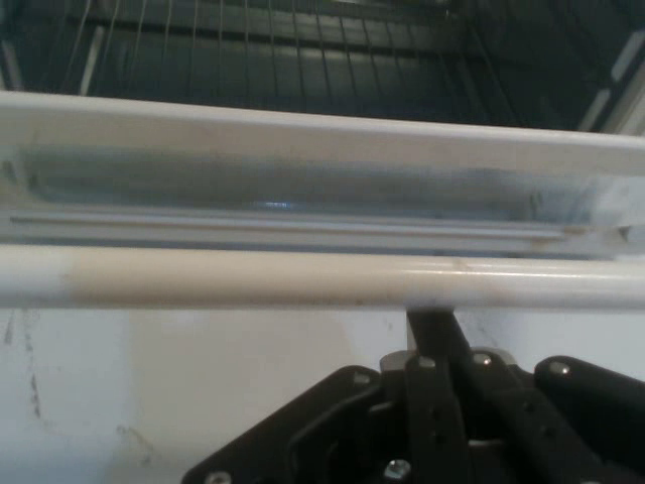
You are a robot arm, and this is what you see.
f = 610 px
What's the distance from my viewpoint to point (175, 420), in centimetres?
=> 37.1 centimetres
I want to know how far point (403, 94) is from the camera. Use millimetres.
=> 620 millimetres
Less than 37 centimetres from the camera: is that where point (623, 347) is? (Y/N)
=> N
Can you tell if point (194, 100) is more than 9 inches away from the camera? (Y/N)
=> Y
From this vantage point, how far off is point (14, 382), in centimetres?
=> 36.9 centimetres
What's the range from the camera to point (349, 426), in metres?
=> 0.123 metres
